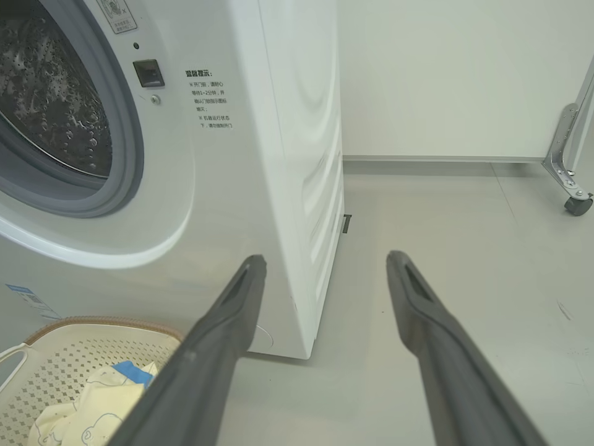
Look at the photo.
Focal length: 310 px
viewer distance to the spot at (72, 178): 44 cm
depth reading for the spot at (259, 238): 35 cm
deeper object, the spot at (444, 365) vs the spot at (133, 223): the spot at (133, 223)
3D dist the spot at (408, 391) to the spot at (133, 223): 47 cm
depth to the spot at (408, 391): 48 cm
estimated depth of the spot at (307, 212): 43 cm
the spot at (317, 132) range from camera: 45 cm
